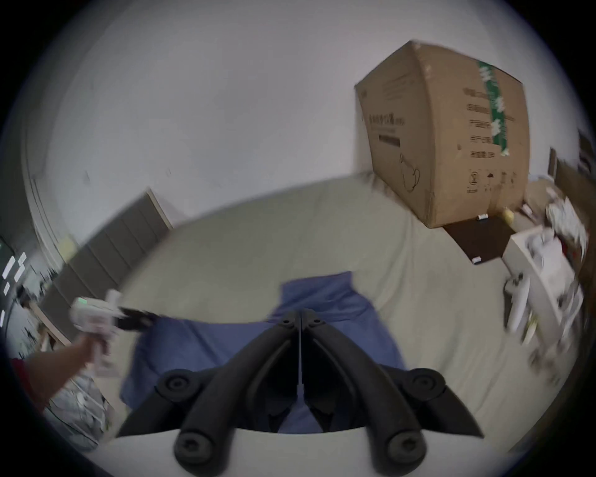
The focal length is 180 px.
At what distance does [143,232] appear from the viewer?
90.8cm

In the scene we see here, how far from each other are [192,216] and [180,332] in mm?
1033

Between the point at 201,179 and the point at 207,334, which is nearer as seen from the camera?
the point at 207,334

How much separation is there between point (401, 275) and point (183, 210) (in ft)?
4.430

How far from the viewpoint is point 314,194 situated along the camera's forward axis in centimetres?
78.5

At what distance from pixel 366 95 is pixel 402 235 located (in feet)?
2.130

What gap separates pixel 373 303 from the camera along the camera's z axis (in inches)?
11.49

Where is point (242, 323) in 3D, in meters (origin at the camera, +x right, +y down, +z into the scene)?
(-0.114, 0.175, 0.328)

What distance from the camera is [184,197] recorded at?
105.1 centimetres

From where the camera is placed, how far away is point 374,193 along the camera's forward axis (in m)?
0.650

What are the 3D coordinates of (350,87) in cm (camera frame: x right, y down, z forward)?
(26.5, -76.1, 64.3)

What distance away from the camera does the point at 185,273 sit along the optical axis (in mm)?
540

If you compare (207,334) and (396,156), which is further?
(396,156)

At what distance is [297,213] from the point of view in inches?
26.33

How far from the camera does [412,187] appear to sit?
1.525 ft

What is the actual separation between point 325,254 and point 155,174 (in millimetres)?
1307

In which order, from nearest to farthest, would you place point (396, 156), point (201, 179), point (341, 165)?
point (396, 156) < point (341, 165) < point (201, 179)

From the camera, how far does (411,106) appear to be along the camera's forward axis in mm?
307

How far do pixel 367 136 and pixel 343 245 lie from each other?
0.699 m

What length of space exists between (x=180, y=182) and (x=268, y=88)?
0.815 metres

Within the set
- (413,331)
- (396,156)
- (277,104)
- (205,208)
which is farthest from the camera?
(205,208)

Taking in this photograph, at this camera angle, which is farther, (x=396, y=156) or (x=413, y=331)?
(x=396, y=156)

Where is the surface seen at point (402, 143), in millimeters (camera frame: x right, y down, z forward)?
(333, -305, 445)
